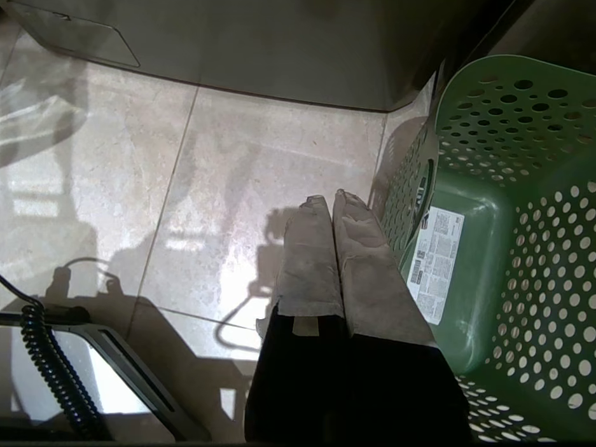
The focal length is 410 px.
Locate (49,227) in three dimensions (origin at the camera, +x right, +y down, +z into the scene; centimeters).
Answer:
(-41.8, 0.6, 68.3)

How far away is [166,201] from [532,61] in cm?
55.8

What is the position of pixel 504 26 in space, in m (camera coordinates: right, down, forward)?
(0.239, -0.229, 0.473)

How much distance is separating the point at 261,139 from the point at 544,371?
551 millimetres

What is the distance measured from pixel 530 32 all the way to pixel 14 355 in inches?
26.43

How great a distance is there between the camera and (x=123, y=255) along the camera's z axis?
68.1cm

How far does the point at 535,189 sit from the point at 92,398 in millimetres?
671

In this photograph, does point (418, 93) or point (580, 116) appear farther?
point (418, 93)

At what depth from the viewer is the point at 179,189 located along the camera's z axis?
0.703 meters

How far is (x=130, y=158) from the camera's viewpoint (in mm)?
708

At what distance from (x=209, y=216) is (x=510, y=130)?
474mm

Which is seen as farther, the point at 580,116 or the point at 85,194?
the point at 85,194

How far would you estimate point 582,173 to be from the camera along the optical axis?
55.3 centimetres

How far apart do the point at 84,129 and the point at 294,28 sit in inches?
16.77

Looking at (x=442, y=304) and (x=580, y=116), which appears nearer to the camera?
(x=580, y=116)

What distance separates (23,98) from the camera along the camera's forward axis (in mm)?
716

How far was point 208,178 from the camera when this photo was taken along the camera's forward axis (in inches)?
27.90

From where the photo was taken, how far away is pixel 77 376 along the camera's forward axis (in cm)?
42.5

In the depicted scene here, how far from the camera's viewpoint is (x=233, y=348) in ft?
2.189

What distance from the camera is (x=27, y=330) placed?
1.325 ft

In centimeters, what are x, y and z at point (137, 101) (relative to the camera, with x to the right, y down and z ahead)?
(-28.6, -21.7, 72.4)
